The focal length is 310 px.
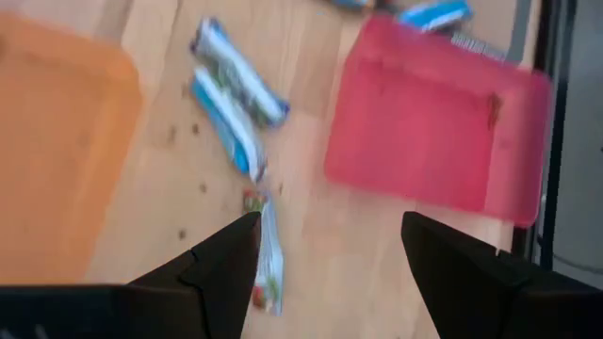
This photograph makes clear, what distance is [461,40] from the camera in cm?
42.5

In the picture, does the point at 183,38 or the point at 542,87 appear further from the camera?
the point at 542,87

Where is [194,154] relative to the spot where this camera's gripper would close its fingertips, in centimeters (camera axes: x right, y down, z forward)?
(-12.8, -3.7, 22.1)

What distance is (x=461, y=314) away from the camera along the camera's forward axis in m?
0.07

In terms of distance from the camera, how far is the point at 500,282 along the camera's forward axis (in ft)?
0.20

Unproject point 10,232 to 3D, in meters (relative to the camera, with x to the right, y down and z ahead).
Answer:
(-0.274, 0.057, 0.283)

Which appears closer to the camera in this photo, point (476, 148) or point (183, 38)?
point (183, 38)

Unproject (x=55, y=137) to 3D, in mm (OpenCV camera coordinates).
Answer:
(-245, -34, 298)

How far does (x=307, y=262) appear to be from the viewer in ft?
1.15

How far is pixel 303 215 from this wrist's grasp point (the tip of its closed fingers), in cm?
24.8

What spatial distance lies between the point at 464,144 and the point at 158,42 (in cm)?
40.1

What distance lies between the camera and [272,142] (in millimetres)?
352

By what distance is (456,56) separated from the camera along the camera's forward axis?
36.4cm

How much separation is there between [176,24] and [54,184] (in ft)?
0.68

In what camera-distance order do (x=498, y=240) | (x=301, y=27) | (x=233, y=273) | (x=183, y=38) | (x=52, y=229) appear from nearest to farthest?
(x=233, y=273)
(x=52, y=229)
(x=183, y=38)
(x=301, y=27)
(x=498, y=240)

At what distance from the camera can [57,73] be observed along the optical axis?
0.30 meters

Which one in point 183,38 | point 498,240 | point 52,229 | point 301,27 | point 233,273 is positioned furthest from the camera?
point 498,240

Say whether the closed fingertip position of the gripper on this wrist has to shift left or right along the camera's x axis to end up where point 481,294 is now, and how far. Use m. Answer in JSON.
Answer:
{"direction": "right", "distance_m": 0.029}

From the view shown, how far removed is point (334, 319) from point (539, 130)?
33.6cm

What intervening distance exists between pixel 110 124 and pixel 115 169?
0.151 feet

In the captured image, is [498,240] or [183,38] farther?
[498,240]

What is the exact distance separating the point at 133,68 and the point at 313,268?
295 mm

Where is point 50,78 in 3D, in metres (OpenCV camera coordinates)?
(-0.252, -0.093, 0.302)

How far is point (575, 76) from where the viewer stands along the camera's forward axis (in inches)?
17.46

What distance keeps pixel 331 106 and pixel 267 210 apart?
0.483ft

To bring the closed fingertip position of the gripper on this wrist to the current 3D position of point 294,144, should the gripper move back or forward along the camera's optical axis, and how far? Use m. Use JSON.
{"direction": "forward", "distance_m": 0.248}

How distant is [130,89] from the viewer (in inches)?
12.55
